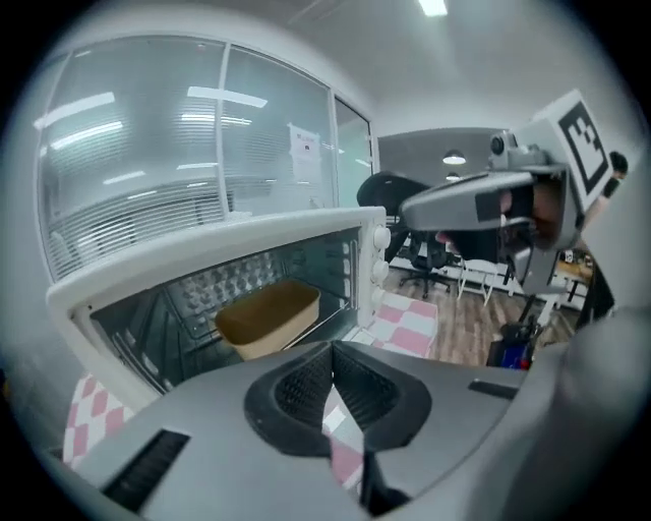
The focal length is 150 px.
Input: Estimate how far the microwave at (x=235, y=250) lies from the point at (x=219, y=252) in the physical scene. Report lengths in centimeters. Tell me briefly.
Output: The distance separating the point at (x=219, y=252) and the microwave at (x=235, y=250) is roughly 1.2 cm.
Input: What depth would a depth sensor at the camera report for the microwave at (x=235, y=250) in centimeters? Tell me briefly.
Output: The microwave at (x=235, y=250) lies at roughly 9.9 cm from the camera.
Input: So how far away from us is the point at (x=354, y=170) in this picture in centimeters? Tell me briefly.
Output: From the lens, the point at (x=354, y=170) is about 174.3 cm away.
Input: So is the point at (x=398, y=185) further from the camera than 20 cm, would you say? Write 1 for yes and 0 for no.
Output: 1
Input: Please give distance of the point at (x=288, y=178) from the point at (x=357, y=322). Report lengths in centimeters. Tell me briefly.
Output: Taking depth into account, the point at (x=288, y=178) and the point at (x=357, y=322) are 112.2 cm apart.
